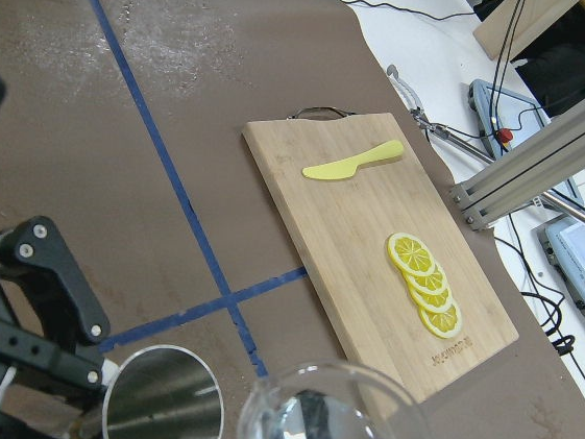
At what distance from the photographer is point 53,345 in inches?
7.03

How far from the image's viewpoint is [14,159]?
1.282 feet

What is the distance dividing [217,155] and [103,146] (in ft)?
0.366

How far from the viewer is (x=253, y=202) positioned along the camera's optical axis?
1.614 ft

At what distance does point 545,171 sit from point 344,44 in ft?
1.107

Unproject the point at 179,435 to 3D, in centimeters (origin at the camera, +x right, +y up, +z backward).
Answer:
(-4.5, -8.6, -19.1)

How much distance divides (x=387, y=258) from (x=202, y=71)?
0.293 metres

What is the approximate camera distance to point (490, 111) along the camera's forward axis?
38.88 inches

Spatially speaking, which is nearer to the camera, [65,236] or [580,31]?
[65,236]

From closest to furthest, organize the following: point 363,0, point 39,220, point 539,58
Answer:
1. point 39,220
2. point 363,0
3. point 539,58

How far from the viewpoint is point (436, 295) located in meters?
0.516

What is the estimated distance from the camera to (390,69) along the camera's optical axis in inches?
37.24

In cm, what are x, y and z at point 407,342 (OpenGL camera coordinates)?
(11.5, -12.3, -48.0)

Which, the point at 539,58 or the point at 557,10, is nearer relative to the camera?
the point at 557,10

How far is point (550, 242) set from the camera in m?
0.899

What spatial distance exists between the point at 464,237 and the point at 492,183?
7.6 cm

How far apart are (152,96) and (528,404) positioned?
0.534 m

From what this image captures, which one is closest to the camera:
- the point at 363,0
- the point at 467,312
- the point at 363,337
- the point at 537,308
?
the point at 363,337

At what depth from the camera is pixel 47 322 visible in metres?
0.200

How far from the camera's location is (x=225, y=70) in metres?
0.567

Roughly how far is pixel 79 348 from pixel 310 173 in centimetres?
36.4

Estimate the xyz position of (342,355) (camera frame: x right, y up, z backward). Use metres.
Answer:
(0.047, -0.129, -0.455)
